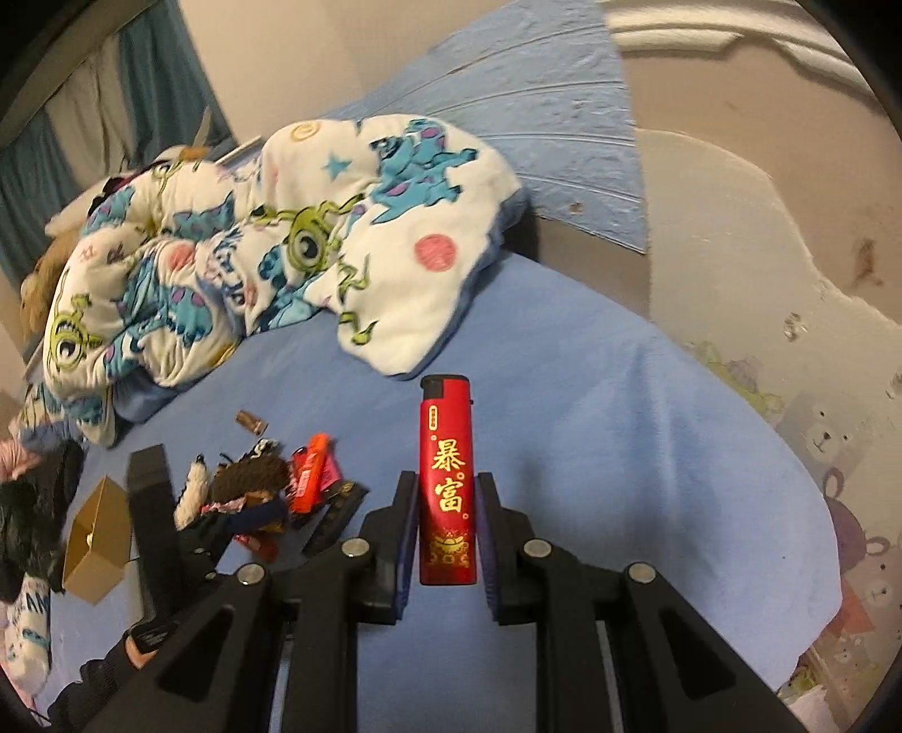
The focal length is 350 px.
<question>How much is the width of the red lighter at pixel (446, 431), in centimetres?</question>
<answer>about 1.8 centimetres</answer>
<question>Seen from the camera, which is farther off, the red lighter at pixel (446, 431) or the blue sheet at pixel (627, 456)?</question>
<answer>the blue sheet</answer>
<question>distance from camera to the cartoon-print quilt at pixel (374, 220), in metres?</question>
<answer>about 0.454 metres</answer>
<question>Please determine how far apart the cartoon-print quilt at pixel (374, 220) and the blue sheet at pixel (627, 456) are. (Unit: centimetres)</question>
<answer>about 44.2 centimetres</answer>
